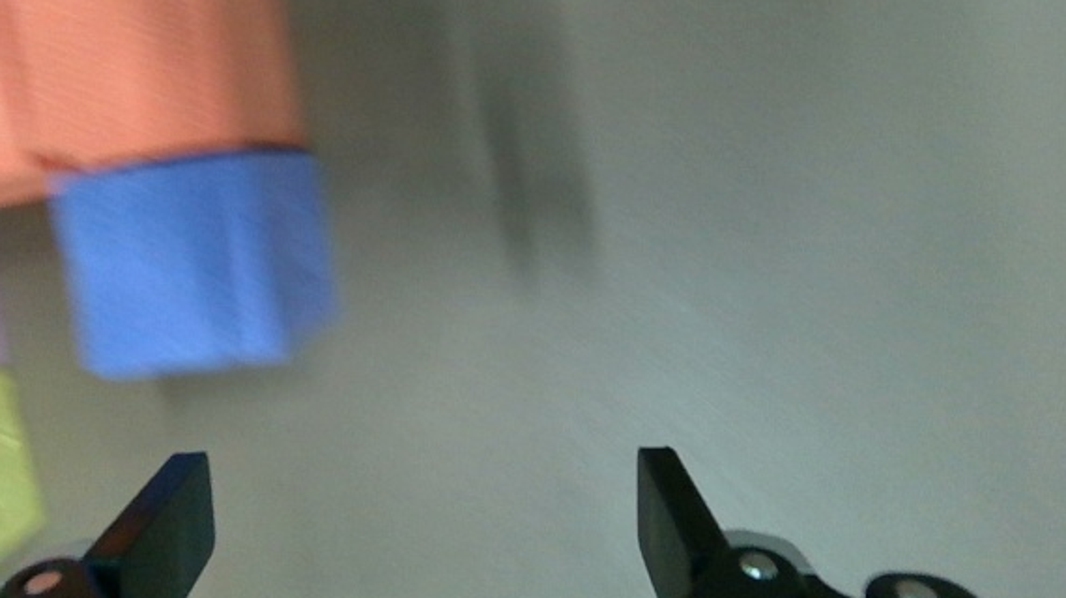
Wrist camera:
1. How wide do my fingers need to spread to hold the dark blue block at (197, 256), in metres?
0.082 m
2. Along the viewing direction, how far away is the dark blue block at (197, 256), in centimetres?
20.3 cm
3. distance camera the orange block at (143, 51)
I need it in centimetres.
19.9 cm
